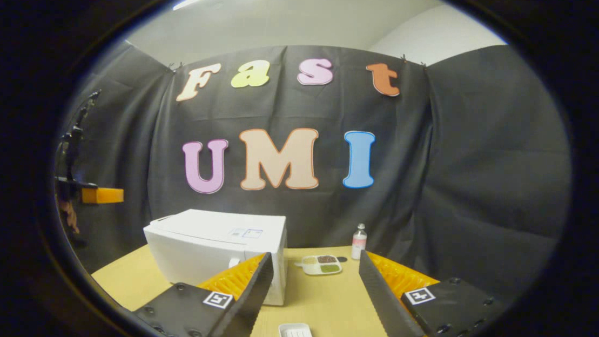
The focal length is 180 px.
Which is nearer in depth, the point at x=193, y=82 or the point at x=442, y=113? the point at x=442, y=113
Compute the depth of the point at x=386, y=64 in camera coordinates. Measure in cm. Roughly 79.2 centimeters.
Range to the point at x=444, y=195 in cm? Its depth is about 60.4 centimeters.
